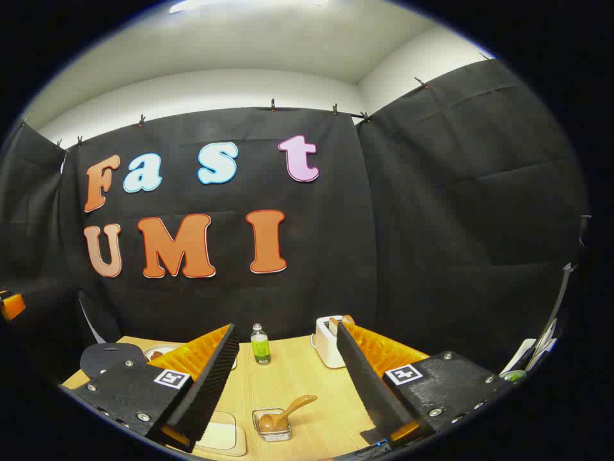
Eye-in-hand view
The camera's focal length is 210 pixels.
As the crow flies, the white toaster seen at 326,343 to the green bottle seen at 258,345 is 23.7 centimeters.
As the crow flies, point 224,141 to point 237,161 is 15.3 centimeters.
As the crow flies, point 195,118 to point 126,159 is 45.4 centimeters.
